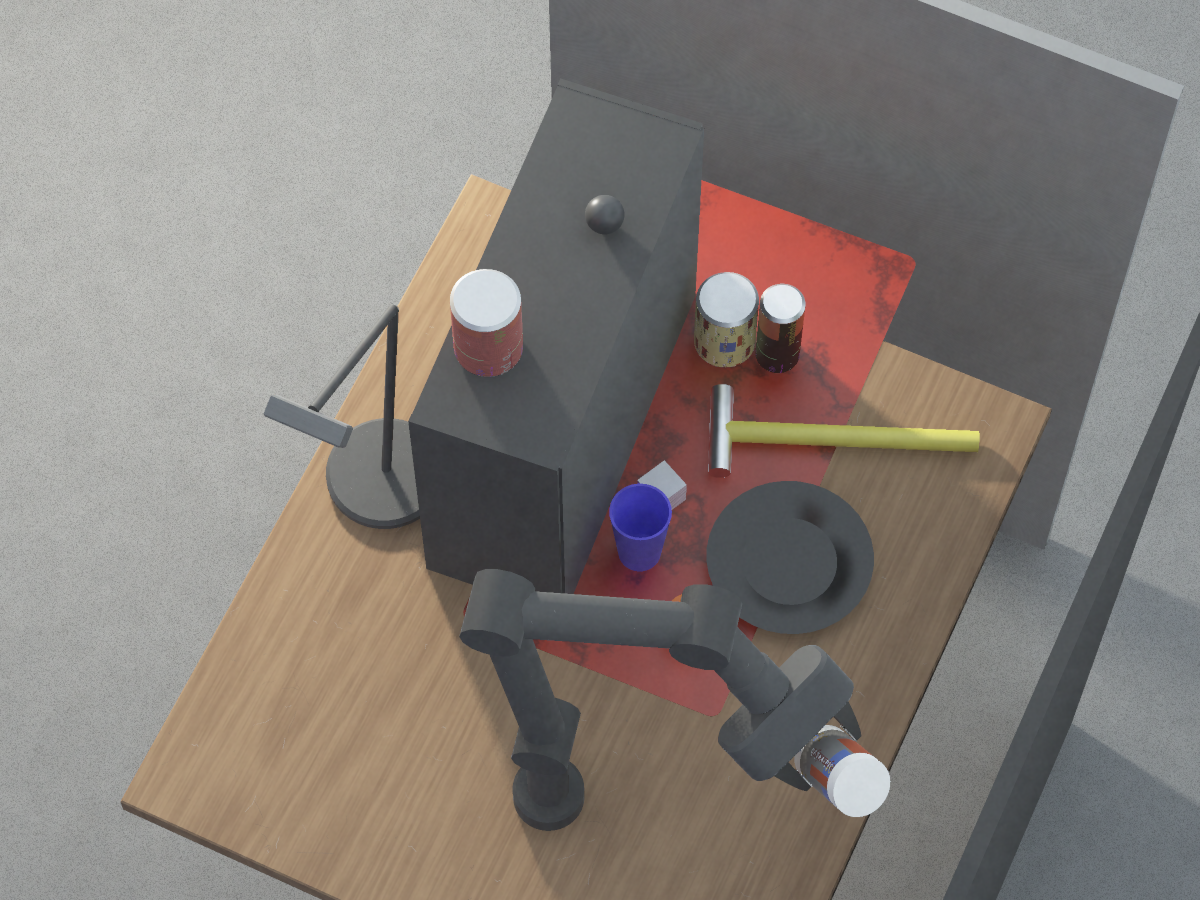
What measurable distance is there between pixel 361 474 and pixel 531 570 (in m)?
0.271

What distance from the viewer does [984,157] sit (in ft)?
12.926

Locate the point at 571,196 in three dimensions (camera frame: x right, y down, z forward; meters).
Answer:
(-0.031, -0.277, 3.549)

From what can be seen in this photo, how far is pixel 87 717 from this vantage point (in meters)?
4.662

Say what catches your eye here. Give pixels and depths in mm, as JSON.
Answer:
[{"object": "plate", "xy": [791, 556], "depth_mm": 3779}, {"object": "can", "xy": [780, 328], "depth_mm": 3781}]

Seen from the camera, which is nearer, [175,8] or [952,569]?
[952,569]

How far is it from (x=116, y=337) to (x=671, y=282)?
4.795 ft

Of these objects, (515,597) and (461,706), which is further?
(461,706)

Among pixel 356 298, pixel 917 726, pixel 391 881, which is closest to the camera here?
pixel 391 881

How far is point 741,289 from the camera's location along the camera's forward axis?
3.813m

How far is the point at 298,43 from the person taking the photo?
16.934 ft

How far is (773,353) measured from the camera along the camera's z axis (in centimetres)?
384.0

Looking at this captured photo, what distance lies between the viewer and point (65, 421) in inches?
191.71

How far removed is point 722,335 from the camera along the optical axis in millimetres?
3814

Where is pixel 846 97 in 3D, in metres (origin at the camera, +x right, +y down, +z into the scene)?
(0.300, -0.430, 3.962)

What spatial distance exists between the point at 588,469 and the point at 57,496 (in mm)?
1470

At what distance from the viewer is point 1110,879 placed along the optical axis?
4554mm

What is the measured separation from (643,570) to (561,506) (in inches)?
12.08
